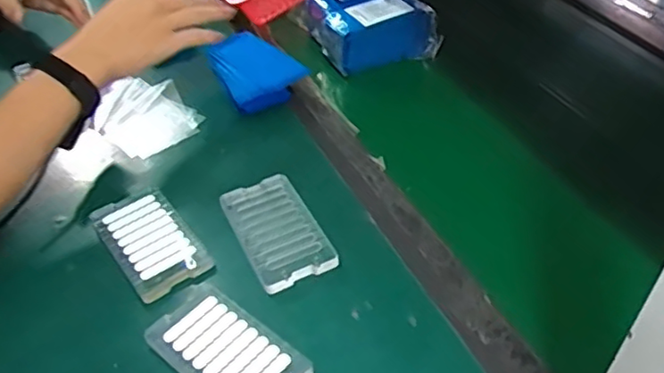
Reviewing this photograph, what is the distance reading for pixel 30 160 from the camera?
1.783 feet

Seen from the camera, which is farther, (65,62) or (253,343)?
(65,62)

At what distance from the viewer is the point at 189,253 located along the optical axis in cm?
55.7

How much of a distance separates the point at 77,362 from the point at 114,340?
35 millimetres

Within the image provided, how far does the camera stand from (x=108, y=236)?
56.4 centimetres

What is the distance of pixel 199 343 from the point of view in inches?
18.98

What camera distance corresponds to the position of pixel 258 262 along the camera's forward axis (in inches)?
21.23

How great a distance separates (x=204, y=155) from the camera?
0.665 m

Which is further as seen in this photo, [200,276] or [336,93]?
[336,93]

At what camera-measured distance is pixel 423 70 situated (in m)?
0.758

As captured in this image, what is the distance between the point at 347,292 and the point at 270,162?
17.6 centimetres

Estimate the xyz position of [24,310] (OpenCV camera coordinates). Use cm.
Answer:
(-27.0, 10.9, 55.1)

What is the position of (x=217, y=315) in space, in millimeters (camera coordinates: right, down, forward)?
(-92, 103, 500)

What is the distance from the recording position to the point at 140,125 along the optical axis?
72.1cm

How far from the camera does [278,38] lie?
85.0 centimetres

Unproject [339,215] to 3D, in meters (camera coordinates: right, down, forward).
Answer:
(0.007, 0.027, 0.588)

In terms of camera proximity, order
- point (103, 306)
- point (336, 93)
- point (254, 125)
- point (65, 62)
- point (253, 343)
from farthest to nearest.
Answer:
1. point (336, 93)
2. point (254, 125)
3. point (65, 62)
4. point (103, 306)
5. point (253, 343)

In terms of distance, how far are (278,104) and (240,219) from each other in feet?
0.575

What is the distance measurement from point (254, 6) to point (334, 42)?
0.125m

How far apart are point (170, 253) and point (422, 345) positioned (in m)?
0.234

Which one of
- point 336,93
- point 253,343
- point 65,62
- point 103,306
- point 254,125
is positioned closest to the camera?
point 253,343

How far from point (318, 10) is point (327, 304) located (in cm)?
40.7
